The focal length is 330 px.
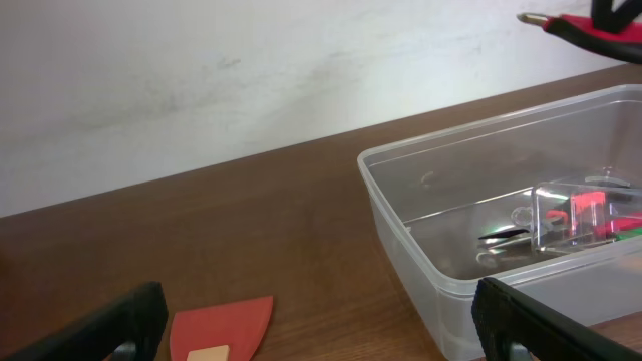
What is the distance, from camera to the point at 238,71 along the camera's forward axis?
0.55 metres

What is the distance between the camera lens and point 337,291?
1.017 ft

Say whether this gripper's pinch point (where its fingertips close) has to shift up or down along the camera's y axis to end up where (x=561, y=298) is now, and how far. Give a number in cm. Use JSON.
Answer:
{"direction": "down", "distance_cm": 3.9}

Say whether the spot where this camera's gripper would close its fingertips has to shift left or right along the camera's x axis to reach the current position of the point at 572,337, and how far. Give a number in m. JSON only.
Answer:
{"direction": "right", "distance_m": 0.048}

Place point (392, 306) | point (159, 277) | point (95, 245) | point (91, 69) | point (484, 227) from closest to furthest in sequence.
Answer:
point (392, 306) < point (484, 227) < point (159, 277) < point (95, 245) < point (91, 69)

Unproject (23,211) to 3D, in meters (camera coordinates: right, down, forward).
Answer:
(-0.546, 0.054, 0.589)

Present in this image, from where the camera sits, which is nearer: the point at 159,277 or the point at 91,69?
the point at 159,277

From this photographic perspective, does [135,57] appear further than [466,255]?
Yes

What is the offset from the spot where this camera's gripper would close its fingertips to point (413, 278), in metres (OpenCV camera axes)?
(0.068, 0.037, 0.143)

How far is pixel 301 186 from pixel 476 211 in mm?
243

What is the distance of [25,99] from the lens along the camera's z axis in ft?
1.68

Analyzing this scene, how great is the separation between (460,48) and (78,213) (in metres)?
0.74

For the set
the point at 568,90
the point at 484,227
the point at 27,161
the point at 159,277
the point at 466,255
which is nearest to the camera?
the point at 466,255

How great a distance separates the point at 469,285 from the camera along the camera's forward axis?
0.592 feet

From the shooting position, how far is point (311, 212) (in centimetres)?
42.8

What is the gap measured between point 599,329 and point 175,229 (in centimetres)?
46.5

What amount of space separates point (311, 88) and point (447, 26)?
270mm

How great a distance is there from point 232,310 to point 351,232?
153mm

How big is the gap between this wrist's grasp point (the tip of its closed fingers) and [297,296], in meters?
0.23

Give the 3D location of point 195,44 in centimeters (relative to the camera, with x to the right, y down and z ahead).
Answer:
(-20.5, -22.0, 52.2)

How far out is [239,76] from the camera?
555 millimetres

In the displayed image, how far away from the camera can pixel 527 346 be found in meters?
0.07

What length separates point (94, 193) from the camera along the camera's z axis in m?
0.60

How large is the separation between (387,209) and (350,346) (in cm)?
11.5

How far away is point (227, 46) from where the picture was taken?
1.744 ft

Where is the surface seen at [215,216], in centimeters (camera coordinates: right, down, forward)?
(-15.3, 5.0, 46.5)

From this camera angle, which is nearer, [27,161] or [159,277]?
[159,277]
